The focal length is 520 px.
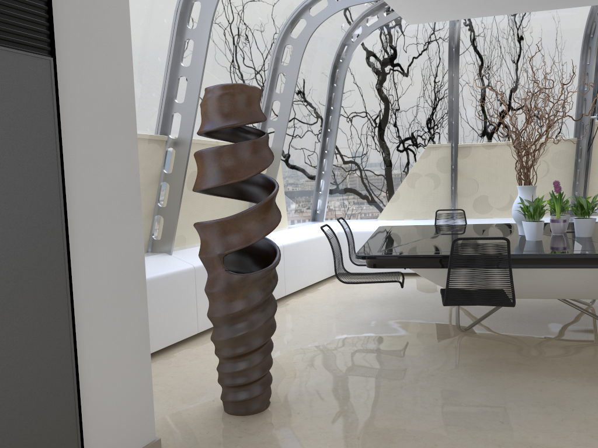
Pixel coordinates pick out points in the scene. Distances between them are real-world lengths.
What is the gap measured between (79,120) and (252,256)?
4.40 feet

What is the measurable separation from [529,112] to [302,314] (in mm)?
2776

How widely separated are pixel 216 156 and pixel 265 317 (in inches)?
36.0

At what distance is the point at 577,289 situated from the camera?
12.6ft

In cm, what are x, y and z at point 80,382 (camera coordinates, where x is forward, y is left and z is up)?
(215, 91, -66)

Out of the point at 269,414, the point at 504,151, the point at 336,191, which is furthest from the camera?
the point at 336,191

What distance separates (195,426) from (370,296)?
3312 millimetres

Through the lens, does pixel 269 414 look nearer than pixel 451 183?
Yes

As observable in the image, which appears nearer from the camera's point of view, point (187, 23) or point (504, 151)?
point (187, 23)

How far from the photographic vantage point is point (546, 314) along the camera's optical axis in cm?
477

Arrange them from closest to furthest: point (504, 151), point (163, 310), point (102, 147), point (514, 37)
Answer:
point (102, 147)
point (163, 310)
point (514, 37)
point (504, 151)

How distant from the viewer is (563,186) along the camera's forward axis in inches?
266

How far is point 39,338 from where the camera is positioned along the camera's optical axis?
196cm

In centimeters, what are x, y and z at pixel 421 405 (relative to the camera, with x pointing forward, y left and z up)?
(294, -70, -103)

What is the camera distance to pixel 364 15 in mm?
6038

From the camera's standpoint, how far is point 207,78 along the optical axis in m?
4.69

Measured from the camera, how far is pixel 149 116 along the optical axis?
419 cm

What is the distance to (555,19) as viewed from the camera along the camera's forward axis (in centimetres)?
600

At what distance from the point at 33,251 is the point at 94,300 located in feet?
1.22

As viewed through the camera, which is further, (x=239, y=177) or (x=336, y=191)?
(x=336, y=191)

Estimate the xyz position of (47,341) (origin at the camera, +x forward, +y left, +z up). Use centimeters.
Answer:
(199, 97, -45)

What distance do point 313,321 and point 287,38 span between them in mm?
2954

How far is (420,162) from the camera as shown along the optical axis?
23.0 feet
